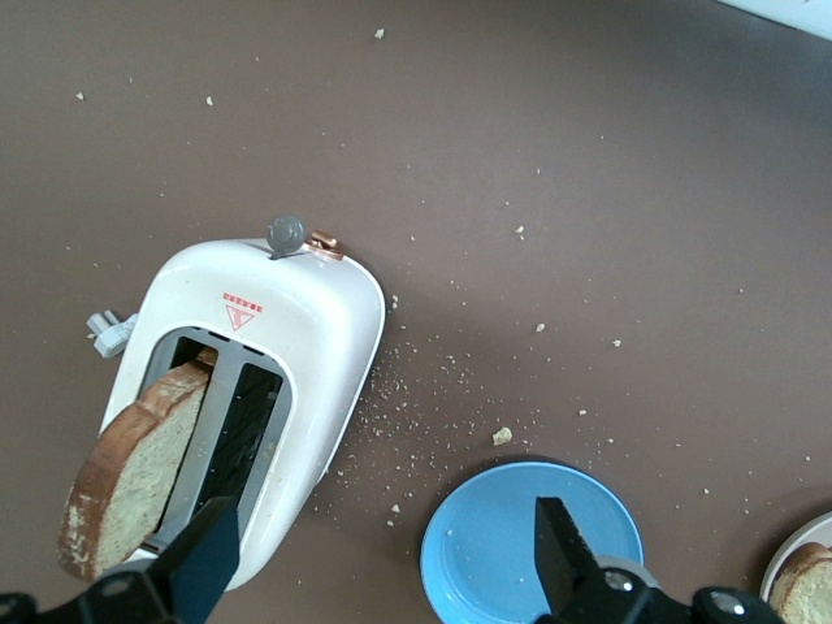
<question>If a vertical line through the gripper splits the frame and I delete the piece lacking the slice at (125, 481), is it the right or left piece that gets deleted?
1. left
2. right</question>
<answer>2.</answer>
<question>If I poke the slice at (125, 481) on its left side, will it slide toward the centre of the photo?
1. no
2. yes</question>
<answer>2.</answer>
